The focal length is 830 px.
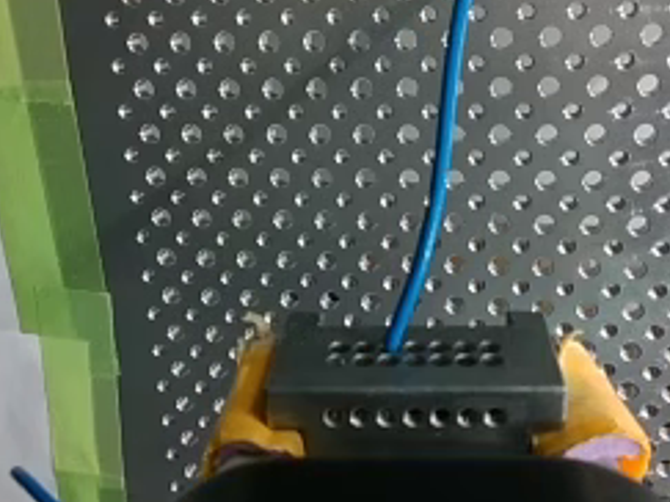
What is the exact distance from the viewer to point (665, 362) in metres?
0.369

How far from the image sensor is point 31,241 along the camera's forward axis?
1.384ft

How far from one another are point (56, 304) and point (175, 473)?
108mm

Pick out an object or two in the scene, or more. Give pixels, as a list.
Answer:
- blue cable (439, 139)
- dark grey connector (417, 379)

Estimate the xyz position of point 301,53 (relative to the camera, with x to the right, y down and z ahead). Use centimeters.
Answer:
(-1.4, -8.5, 36.1)

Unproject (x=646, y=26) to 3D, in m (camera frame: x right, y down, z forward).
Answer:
(0.124, -0.090, 0.325)

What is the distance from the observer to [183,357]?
1.392 ft

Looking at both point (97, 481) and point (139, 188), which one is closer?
point (139, 188)

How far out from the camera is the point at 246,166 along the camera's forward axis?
383 millimetres

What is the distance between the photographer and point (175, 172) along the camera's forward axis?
39.2 centimetres

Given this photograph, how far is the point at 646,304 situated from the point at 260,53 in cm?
20.3

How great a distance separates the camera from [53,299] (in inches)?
16.93

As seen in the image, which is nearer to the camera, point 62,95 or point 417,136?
point 417,136

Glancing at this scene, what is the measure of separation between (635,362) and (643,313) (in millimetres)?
25

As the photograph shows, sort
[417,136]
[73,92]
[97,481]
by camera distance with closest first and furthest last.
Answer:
[417,136] → [73,92] → [97,481]

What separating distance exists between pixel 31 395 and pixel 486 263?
0.829 ft

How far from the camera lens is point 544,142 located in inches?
13.80

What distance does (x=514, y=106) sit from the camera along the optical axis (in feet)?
1.138
